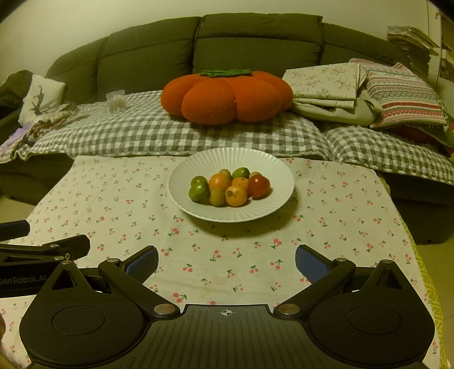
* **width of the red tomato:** 35 millimetres
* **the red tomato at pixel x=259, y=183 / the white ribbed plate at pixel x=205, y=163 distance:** 131 millimetres
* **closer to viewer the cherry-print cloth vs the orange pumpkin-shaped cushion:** the cherry-print cloth
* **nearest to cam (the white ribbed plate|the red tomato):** the red tomato
